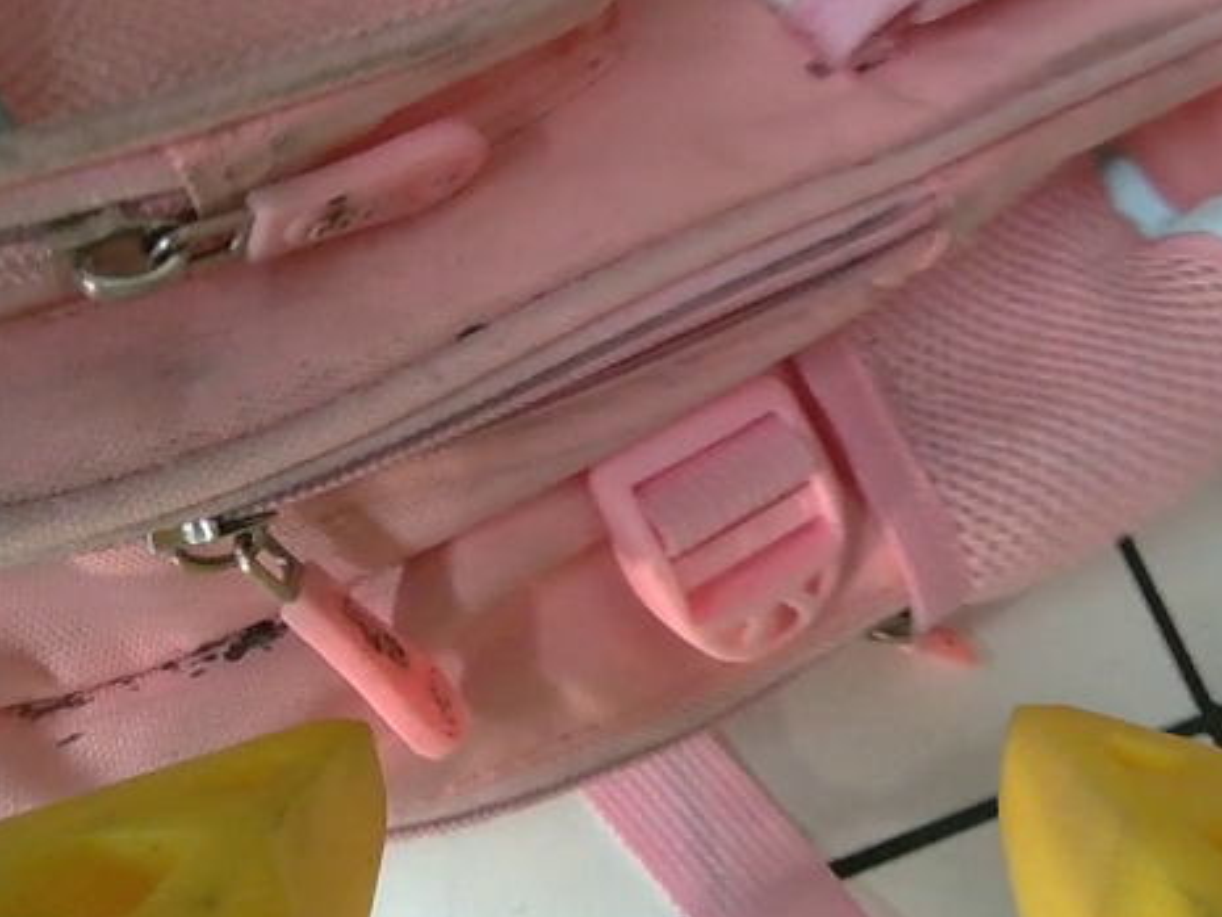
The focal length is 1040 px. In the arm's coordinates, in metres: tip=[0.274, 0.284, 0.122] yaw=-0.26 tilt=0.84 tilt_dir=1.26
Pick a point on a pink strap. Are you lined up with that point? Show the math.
Pink strap: at (689, 810)
Spot straight below the gripper: (654, 782)
Offset right in the image ≈ 0.007 m
Offset up in the image ≈ -0.005 m
Image right, in the arm's axes = (cos(yaw), sin(yaw)) = (cos(-0.26), sin(-0.26)) = (0.966, -0.257)
Image up, in the arm's axes = (-sin(yaw), cos(yaw)) = (0.257, 0.966)
Move = offset right * image right + offset up * image up = 0.007 * (0.966, -0.257) + (-0.005) * (0.257, 0.966) = (0.005, -0.007) m
New position = tip + move = (0.274, 0.284) + (0.005, -0.007) = (0.279, 0.277) m
Distance to move = sqrt(0.005^2 + (-0.007)^2) = 0.009 m
Lined up (within 0.02 m)? 0.009 < 0.02, so yes
